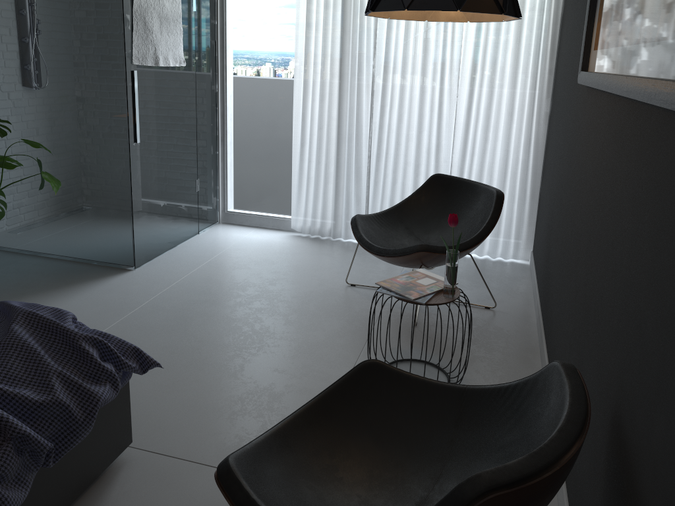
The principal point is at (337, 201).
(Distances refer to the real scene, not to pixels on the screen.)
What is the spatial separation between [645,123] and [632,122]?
0.44ft

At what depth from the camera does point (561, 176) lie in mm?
2875

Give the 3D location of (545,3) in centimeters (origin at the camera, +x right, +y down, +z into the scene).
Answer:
(137, -130, 382)

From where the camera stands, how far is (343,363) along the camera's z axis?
275cm

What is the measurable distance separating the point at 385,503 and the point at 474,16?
1893 mm

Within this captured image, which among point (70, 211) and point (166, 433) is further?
point (70, 211)

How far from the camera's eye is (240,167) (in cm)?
482

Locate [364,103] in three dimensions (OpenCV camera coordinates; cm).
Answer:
(20, -73, 431)

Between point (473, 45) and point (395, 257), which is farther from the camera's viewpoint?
point (473, 45)

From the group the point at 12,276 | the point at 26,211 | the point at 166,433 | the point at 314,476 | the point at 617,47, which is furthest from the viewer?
the point at 26,211

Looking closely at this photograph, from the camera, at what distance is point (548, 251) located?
3.15 m

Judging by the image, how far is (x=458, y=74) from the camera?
4.05 metres

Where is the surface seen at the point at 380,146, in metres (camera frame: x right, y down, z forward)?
(0.31, -0.40, 4.29)

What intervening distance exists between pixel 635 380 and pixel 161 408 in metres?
1.81

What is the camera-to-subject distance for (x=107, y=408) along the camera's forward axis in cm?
192

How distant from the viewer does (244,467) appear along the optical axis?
141 cm

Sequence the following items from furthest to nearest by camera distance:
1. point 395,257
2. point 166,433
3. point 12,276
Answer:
point 12,276
point 395,257
point 166,433

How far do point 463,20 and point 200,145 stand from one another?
2.55m

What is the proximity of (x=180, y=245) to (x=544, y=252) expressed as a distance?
2.54 metres

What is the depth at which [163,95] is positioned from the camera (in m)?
3.90

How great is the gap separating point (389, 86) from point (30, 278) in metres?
2.71

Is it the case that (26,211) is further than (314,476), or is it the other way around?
(26,211)

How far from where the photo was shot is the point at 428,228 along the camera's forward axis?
3686 mm
